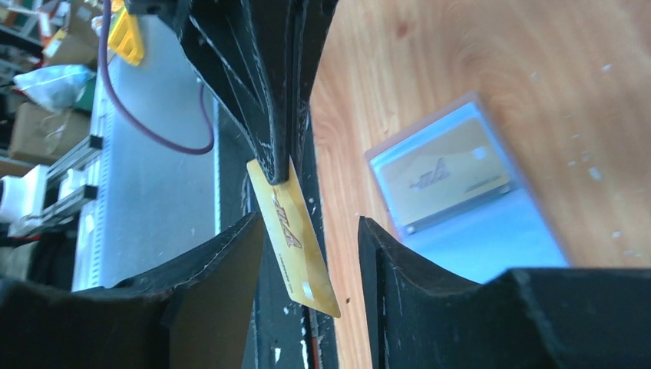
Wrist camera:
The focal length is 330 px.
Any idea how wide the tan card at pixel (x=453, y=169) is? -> The tan card at pixel (x=453, y=169): about 2 inches.
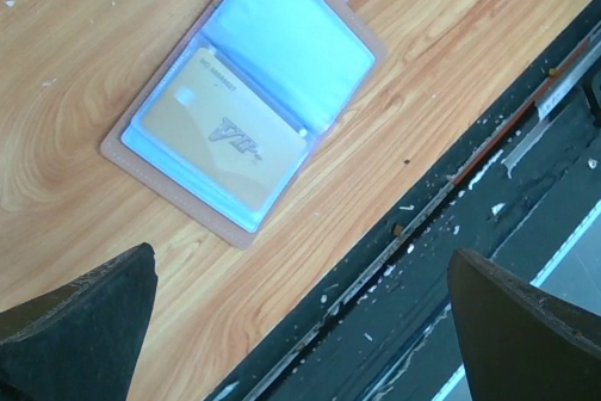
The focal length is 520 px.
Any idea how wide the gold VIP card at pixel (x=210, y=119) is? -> The gold VIP card at pixel (x=210, y=119): about 2 inches.
